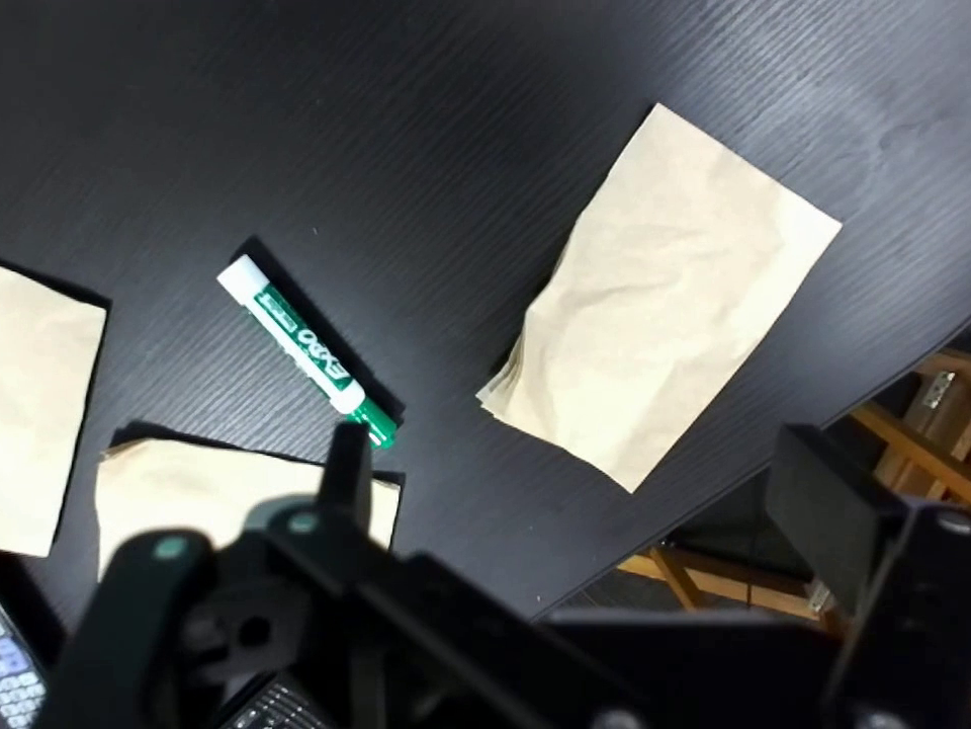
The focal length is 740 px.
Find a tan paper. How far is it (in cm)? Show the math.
Pixel: (700, 241)
Opposite edges: (561, 445), (748, 164)
Size in pixels = sqrt((748 - 561)^2 + (445 - 164)^2) = 338 px
True size: about 16.1 cm
Depth = focal length * true size / size in pixels = 740 * 16.1 / 338 = 35.2 cm
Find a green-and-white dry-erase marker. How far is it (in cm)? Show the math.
Pixel: (246, 281)
Opposite edges: (229, 265), (392, 442)
Size in pixels = sqrt((392 - 229)^2 + (442 - 265)^2) = 241 px
True size: about 12.0 cm
Depth = focal length * true size / size in pixels = 740 * 12.0 / 241 = 36.8 cm
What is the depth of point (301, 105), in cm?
33.7
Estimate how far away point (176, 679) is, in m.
0.087
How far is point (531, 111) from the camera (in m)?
0.332
